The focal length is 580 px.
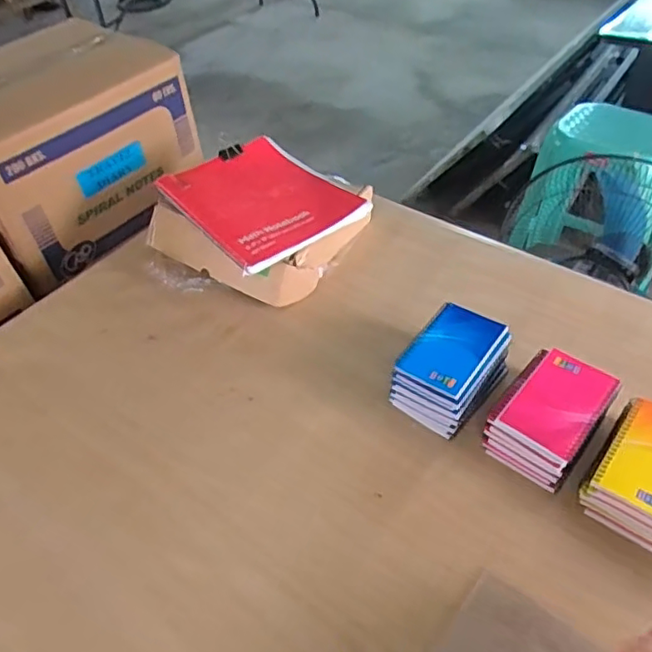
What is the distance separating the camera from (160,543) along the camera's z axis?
61.1 cm

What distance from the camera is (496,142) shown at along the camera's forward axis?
2399 millimetres

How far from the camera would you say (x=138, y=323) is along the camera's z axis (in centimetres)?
85.9

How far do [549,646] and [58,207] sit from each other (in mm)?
999

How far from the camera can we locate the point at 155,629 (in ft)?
1.83

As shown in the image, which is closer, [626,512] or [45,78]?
[626,512]

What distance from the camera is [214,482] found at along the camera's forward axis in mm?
653

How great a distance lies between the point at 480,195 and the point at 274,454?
2074 mm

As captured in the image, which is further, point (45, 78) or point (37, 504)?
point (45, 78)

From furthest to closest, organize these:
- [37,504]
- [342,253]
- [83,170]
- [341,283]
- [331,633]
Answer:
[83,170], [342,253], [341,283], [37,504], [331,633]

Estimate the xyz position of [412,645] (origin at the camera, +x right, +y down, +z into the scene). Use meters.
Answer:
(0.080, 0.293, 0.533)

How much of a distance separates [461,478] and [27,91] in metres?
1.06

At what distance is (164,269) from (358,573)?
1.846 feet

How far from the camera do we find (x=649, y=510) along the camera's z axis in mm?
564

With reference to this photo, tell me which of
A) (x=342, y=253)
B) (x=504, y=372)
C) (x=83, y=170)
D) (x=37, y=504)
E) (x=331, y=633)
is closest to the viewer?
(x=331, y=633)

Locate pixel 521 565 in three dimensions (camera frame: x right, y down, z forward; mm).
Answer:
(191, 235, 571)

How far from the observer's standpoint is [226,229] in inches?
33.80

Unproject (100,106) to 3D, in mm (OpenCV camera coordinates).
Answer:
(-397, -387, 1023)

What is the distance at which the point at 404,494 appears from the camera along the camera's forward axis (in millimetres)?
640

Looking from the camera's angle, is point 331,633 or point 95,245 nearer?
point 331,633

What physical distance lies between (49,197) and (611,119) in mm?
1627

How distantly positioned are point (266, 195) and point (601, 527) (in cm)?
64.7

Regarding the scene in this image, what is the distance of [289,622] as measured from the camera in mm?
554
